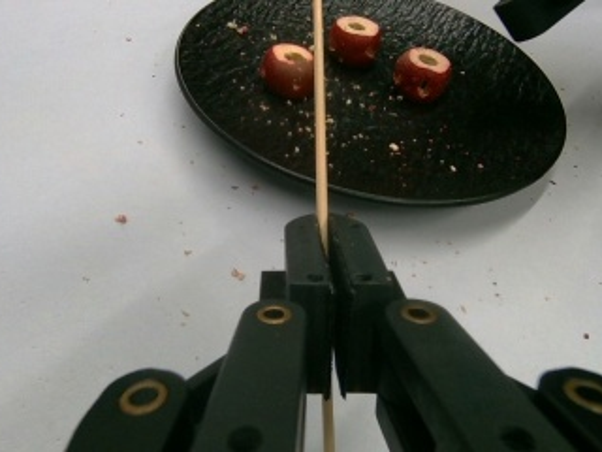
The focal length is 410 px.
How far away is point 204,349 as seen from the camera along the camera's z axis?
13.7 cm

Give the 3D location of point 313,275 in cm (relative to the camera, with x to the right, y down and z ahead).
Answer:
(0.2, 1.0, 7.9)

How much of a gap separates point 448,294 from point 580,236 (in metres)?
0.082

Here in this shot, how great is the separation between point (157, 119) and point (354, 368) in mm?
173

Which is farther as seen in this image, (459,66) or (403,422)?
(459,66)

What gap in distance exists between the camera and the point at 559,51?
0.317 m

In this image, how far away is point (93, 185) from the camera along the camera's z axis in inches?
6.81

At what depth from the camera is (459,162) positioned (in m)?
0.195

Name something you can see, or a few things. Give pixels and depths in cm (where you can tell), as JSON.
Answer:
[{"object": "fruit", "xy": [288, 68], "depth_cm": 20.4}, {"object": "skewer", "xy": [318, 113]}]

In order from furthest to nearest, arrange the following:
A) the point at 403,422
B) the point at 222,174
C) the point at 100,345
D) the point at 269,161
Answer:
the point at 222,174, the point at 269,161, the point at 100,345, the point at 403,422

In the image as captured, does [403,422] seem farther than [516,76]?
No

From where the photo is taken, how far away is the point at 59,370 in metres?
0.125

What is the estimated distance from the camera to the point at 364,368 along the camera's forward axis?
0.078 meters

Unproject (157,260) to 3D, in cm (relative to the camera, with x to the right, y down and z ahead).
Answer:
(-5.6, 1.3, 15.5)

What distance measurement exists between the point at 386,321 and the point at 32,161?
0.178 metres

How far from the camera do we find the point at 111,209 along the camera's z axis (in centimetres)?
16.7

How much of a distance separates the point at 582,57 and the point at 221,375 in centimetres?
37.2

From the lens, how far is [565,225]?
19.9cm
